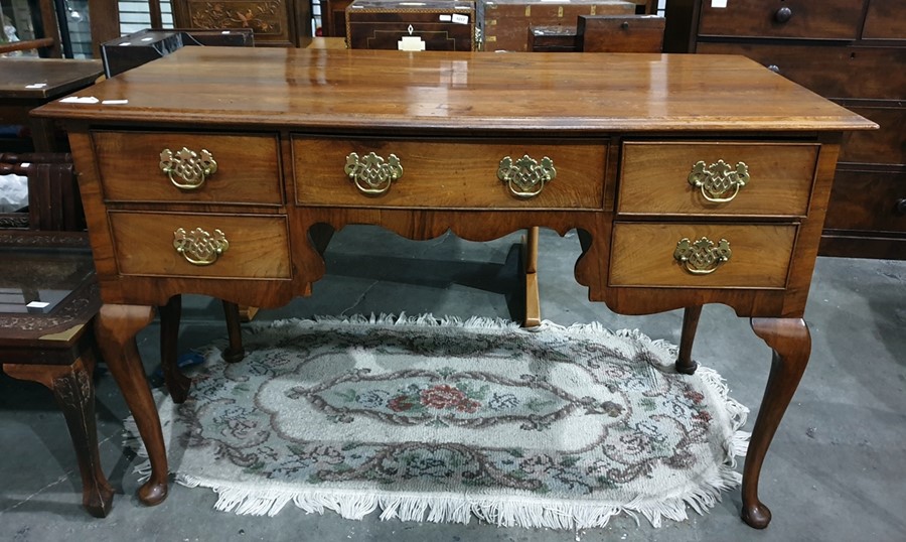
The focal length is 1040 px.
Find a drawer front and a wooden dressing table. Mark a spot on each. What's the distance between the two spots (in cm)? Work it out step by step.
Drawer front: at (450, 173), depth ~ 176.2 cm
Wooden dressing table: at (459, 168), depth ~ 175.9 cm
Difference in the image plane ~ 1.7 cm
Depth difference = 176.2 - 175.9 = 0.3 cm
Total distance = sqrt(difference in the image plane**2 + depth difference**2) = sqrt(1.7**2 + 0.3**2) = 1.7 cm
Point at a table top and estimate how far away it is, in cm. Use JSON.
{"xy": [453, 90], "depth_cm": 190.0}
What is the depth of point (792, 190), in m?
1.75
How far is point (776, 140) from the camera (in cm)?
172.3
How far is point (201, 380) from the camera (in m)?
2.44
